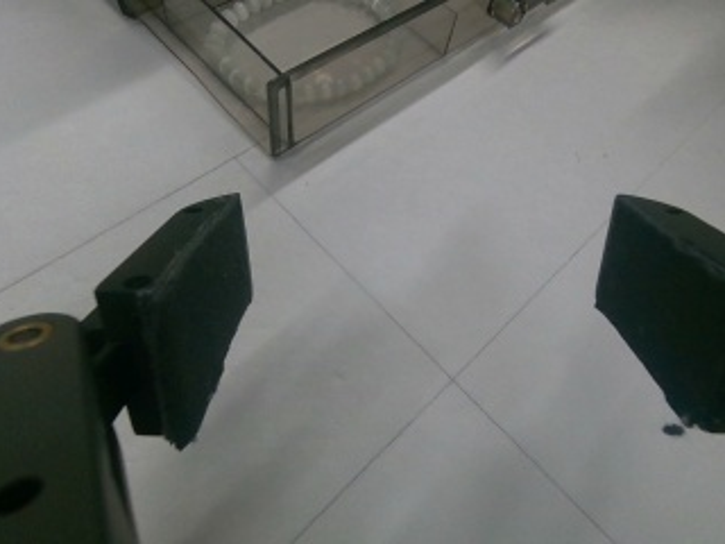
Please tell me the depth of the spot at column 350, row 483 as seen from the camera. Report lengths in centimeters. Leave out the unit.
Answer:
11.2
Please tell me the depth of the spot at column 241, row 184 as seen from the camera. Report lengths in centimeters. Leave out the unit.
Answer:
14.8
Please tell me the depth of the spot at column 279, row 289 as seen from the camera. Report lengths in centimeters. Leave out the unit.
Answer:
13.3
